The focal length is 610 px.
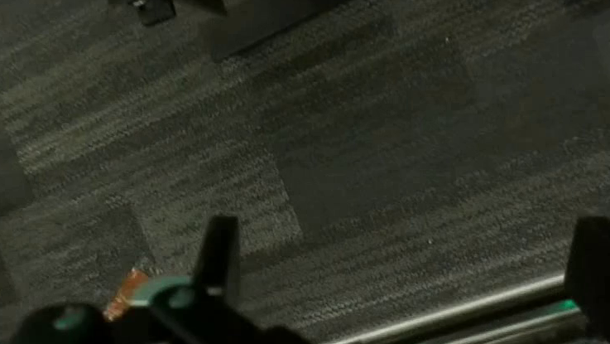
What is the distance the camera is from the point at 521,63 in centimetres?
102.6

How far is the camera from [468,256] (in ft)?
3.495

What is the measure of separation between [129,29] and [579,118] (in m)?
0.848

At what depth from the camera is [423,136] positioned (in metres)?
1.076

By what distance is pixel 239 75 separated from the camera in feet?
3.820

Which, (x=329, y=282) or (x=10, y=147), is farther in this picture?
(x=10, y=147)

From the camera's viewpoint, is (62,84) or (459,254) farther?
(62,84)

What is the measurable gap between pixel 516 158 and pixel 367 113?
0.266 m

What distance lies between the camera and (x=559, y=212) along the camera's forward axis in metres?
1.021

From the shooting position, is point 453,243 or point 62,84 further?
point 62,84

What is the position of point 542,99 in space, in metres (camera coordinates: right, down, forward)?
(0.392, -0.119, 1.019)

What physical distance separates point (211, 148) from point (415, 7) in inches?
18.06

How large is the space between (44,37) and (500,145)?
3.070 ft

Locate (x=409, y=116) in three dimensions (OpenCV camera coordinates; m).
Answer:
(0.183, -0.097, 1.081)

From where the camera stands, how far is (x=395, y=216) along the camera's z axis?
3.599ft

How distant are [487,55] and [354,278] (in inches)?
17.90

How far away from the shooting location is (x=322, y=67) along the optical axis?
44.05 inches

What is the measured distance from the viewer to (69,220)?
1.290 metres

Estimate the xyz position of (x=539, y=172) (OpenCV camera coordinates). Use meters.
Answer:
(0.392, 0.001, 1.026)

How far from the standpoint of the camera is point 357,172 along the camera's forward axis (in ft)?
3.648

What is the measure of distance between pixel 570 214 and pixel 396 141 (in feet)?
1.035
